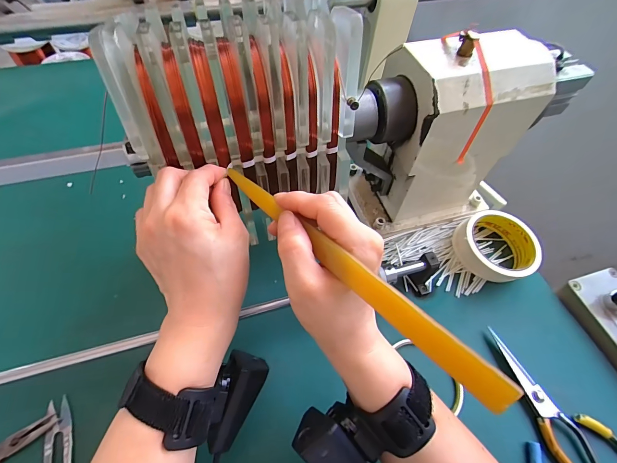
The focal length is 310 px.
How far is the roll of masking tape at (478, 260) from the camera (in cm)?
39.5
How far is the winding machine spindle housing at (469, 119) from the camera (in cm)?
37.2
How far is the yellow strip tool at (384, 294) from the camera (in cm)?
18.1
